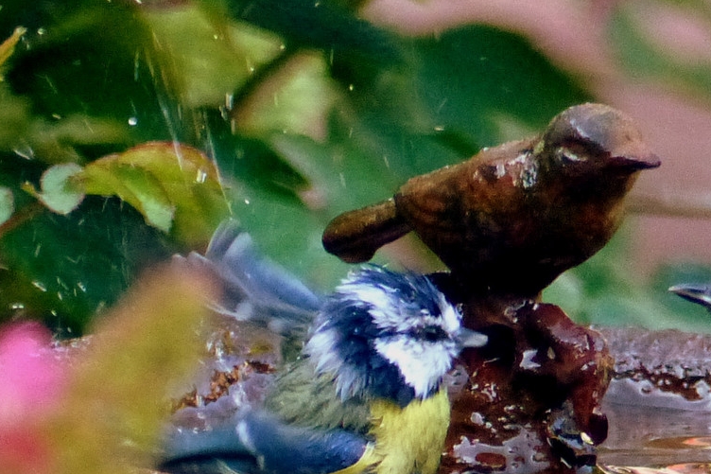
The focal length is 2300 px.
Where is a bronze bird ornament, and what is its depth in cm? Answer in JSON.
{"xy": [512, 204], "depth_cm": 55.9}
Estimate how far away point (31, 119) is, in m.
0.61
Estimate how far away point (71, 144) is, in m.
0.62
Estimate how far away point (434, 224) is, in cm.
57.1
